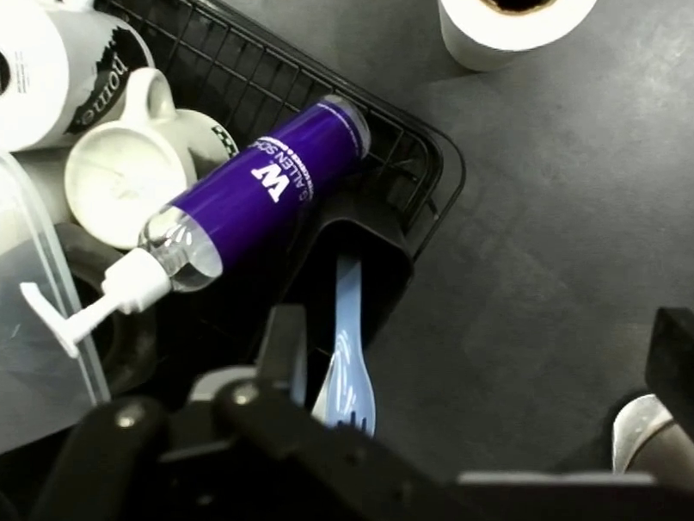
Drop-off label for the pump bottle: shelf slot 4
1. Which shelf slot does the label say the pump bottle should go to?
The label says it should go to shelf slot 4.
2. Estimate the true distance between the bottle seen at (275, 183) and point (543, 356). (in cm) Roughly is fine. Don't use digits.
Twenty-seven centimetres.
3. dist point (671, 6) to point (12, 177)? (in cm) Roughly is fine. Don't use digits.
Forty-one centimetres.
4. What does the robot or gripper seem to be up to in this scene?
Handling items at a dish rack
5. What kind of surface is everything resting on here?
A dark grey tabletop
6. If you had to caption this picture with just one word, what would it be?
Dishrack
7. Any idea how far point (512, 72) is from point (100, 378)? (in cm) Roughly is fine. Don't use digits.
Thirty-three centimetres.
8. Can you measure point (391, 431) to point (419, 257)? (in cm) Roughly is fine. Don't use digits.
Fifteen centimetres.
